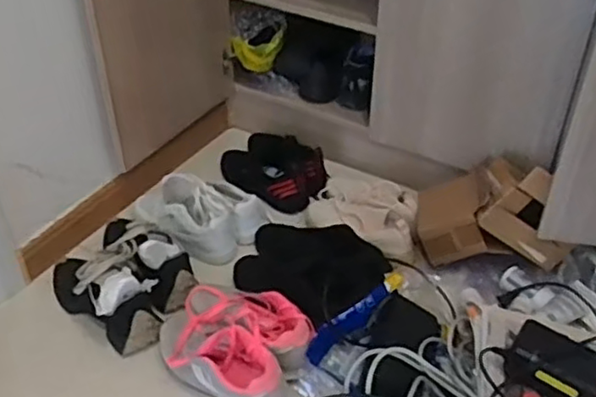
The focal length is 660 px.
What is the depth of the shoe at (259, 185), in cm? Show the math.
Edge pixels: (220, 158), (309, 202)
Actual span across the line of sight ≈ 21.5 cm
Span in the image = √((309 - 220)² + (202 - 158)²) = 99 px
Distance = focal length · actual span / span in the image = 660 · 21.5 / 99 = 143.3 cm
